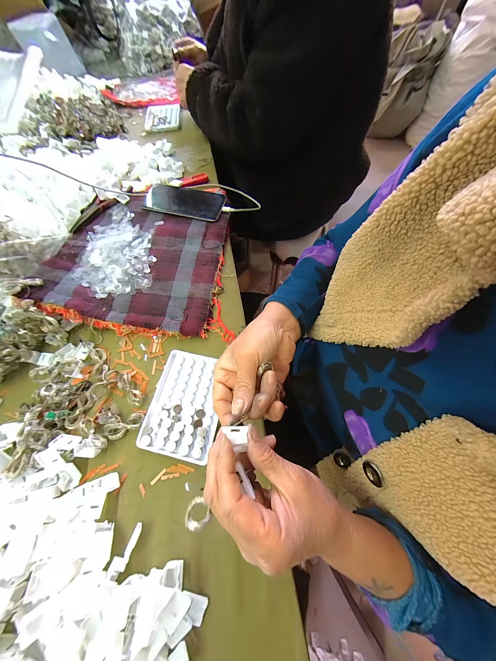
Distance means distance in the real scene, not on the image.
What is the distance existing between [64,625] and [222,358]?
0.275 m

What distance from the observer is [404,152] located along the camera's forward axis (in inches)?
73.81

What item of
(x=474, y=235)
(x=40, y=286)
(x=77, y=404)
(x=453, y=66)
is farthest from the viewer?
(x=453, y=66)

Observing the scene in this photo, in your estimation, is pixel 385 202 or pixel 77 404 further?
pixel 77 404

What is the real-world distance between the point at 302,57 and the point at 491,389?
2.044ft

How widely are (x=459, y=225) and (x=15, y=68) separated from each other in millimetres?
1352

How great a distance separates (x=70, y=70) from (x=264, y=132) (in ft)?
3.278

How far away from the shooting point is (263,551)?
0.459 feet

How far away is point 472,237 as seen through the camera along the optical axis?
117 millimetres

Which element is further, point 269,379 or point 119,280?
point 119,280

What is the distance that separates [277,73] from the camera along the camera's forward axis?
0.431 meters

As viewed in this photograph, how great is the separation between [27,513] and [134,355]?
197 mm

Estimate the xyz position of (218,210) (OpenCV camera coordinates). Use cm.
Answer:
(-5.7, -23.6, 43.1)

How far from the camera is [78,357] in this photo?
32.6 cm

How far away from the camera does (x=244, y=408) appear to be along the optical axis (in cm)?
20.0

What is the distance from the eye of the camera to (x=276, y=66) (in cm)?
42.1

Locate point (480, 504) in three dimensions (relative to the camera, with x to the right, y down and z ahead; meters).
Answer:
(0.172, 0.129, 0.162)

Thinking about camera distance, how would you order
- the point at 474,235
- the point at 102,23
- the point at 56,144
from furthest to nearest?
the point at 102,23 > the point at 56,144 > the point at 474,235

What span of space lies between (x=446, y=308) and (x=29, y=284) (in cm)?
48.7

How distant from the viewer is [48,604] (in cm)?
20.1

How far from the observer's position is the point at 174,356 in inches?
12.63

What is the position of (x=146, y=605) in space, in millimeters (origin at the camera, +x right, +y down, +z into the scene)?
(-93, 253, 201)

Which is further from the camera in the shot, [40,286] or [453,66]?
[453,66]
